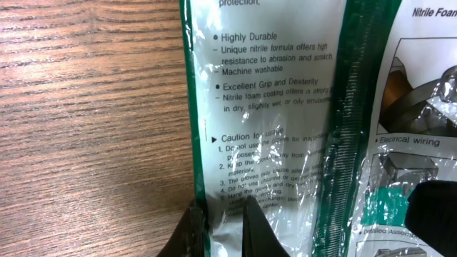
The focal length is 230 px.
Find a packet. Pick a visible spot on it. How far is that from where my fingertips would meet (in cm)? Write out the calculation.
Where the fingertips would meet: at (226, 211), depth ≈ 9.5 cm
Packet: at (260, 43), depth ≈ 7.6 cm
Ahead = object depth - fingertip depth = 7.6 - 9.5 = -1.9 cm
Right of the fingertips ≈ 1.1 cm
Down from the fingertips ≈ -6.2 cm
Straight-line distance = √(ahead² + right² + down²) = √((-1.9)² + 1.1² + (-6.2)²) = 6.6 cm
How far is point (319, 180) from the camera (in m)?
0.098
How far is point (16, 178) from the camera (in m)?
0.078
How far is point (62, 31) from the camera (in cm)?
7.0
